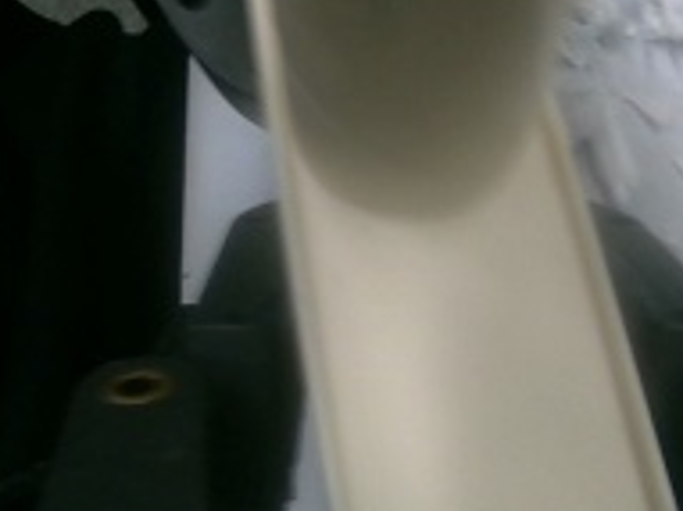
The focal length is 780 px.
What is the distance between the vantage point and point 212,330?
0.082 metres

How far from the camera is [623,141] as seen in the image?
21.5cm

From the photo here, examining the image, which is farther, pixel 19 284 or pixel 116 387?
pixel 19 284

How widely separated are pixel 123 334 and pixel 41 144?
0.261 feet

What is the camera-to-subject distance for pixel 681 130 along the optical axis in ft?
0.714

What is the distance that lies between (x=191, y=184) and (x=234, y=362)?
0.141m

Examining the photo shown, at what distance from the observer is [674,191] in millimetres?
208

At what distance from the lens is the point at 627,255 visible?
0.298 feet

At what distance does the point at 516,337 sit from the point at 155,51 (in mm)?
271

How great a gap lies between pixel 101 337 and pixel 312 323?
0.177 metres

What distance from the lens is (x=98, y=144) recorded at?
0.280 metres

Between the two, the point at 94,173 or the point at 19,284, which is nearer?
the point at 19,284

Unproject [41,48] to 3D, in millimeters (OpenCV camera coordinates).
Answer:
(-121, -84, 315)

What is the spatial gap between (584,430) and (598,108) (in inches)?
6.63

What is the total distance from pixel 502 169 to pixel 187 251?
0.418ft

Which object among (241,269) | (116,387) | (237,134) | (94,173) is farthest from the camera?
(94,173)

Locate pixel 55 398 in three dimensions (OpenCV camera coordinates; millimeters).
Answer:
(-82, 41, 227)

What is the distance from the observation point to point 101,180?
271mm

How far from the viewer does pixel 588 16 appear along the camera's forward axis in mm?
239

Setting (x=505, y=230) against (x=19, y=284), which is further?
(x=19, y=284)

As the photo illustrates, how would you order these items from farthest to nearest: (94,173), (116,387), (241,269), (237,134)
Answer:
(94,173), (237,134), (241,269), (116,387)

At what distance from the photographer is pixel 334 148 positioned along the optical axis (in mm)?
89

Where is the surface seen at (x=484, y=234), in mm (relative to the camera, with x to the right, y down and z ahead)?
(16, -2, 84)
